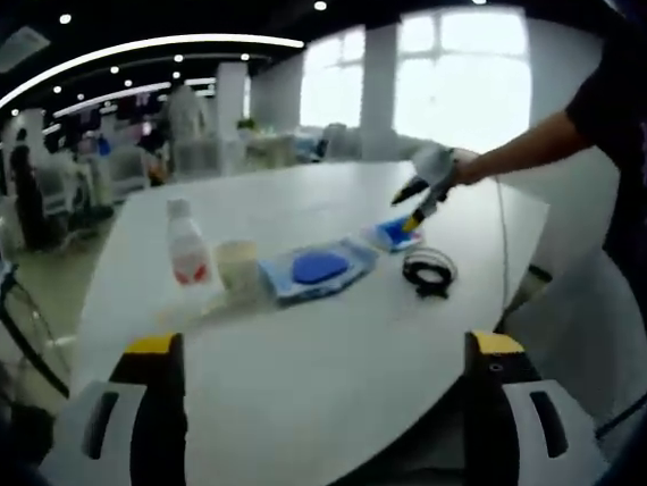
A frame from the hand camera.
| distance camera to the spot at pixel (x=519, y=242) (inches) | 23.4 |
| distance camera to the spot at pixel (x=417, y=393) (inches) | 9.0 |
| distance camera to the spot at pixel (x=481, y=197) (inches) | 41.4 |
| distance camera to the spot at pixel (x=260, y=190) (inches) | 34.5 |
